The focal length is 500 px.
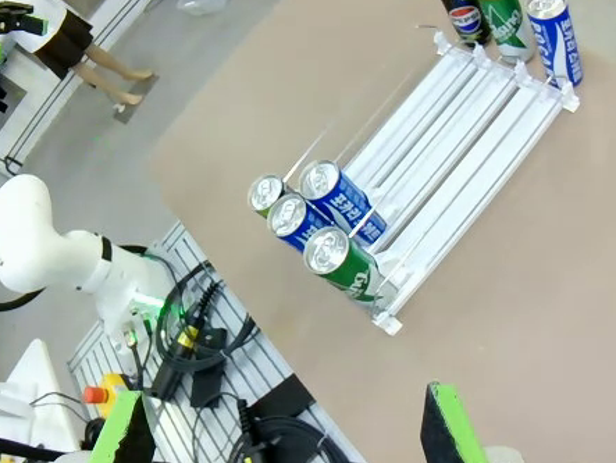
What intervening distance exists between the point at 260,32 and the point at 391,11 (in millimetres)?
322

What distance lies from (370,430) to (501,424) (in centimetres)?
15.2

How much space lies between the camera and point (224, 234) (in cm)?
82.1

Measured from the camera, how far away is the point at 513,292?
52.7cm

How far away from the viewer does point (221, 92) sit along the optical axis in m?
1.010

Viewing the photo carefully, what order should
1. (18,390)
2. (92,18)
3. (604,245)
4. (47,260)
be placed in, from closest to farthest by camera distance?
(604,245), (47,260), (18,390), (92,18)

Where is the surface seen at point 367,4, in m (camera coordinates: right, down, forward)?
(0.113, -0.422, 0.879)

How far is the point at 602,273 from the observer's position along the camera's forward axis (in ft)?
1.570

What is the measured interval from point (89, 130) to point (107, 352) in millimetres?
2813

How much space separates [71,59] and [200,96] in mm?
2381

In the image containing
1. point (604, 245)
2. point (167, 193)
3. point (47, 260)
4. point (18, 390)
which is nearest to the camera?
point (604, 245)

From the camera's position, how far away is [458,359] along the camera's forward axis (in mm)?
532

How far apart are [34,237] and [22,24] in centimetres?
37.8

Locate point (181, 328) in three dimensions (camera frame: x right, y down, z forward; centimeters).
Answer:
(-24.4, 18.8, 94.8)

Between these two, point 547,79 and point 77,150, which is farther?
point 77,150

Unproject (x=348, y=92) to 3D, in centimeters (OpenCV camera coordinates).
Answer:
(6.6, -22.6, 80.5)

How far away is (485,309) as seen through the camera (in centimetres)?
53.8

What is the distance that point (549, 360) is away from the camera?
18.71 inches

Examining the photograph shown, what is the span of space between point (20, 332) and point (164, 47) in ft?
7.154

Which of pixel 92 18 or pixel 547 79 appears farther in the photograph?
pixel 92 18

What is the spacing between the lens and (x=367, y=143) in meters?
0.733

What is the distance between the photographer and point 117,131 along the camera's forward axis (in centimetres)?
316.6

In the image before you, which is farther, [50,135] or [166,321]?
[50,135]
